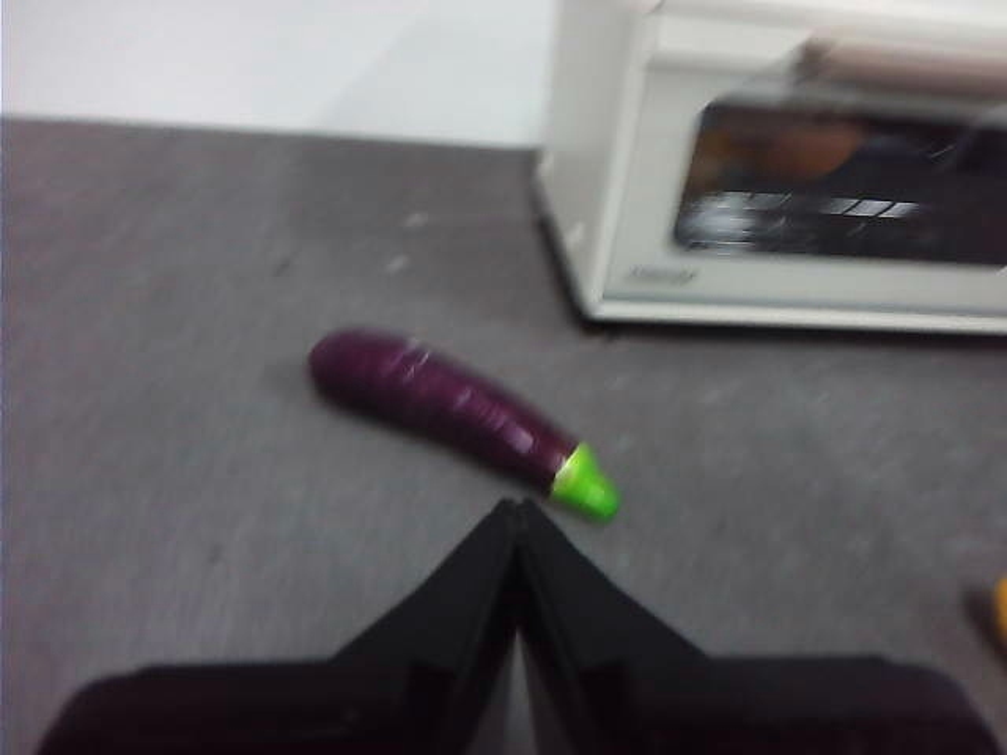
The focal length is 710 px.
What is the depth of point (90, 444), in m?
0.33
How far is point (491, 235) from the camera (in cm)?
55.8
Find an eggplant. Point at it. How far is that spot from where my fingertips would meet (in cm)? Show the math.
Where the fingertips would meet: pixel (521, 550), depth ~ 12.3 cm
Eggplant: pixel (386, 376), depth ~ 34.3 cm
Ahead = object depth - fingertip depth = 34.3 - 12.3 = 22.0 cm
Right of the fingertips ~ -6.3 cm
Down from the fingertips ~ -3.1 cm
Total distance = sqrt(ahead**2 + right**2 + down**2) = sqrt(22.0**2 + (-6.3)**2 + (-3.1)**2) = 23.1 cm
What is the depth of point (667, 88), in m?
0.35
